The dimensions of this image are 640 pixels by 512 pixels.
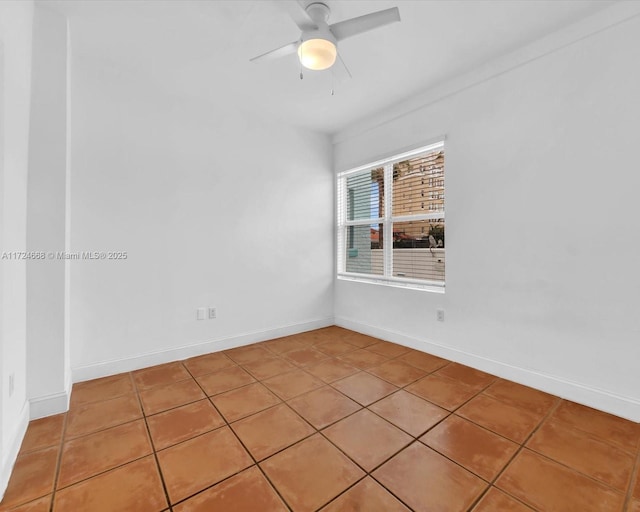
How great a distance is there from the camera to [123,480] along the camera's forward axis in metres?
1.41

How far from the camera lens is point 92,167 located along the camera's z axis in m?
2.47

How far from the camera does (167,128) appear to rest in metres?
2.83

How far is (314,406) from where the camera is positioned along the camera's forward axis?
2.07 metres

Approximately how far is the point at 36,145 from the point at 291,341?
2.74 meters

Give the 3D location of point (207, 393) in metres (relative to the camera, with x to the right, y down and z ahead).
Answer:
(-0.86, 1.05, 2.27)

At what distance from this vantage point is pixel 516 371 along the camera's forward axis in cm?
240

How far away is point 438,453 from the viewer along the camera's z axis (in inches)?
62.9

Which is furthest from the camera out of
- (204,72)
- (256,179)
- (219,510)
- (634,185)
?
(256,179)

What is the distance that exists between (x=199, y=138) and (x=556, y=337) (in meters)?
3.55

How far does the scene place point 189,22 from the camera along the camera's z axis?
2025mm

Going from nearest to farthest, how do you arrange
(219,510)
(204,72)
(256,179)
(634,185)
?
(219,510), (634,185), (204,72), (256,179)

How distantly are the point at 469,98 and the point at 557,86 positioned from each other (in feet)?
2.14

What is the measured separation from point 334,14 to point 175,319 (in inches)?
111

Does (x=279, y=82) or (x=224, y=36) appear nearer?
(x=224, y=36)

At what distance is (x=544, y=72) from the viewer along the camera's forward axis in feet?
7.32

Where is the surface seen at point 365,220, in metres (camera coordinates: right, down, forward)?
(0.58, -0.45, 3.80)

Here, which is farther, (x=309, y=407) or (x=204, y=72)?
(x=204, y=72)

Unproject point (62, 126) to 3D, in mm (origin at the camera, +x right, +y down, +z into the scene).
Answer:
(-1716, -863, 1985)

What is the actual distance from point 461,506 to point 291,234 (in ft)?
9.74

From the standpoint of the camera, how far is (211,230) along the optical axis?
3.10 meters

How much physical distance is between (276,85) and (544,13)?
2085 millimetres
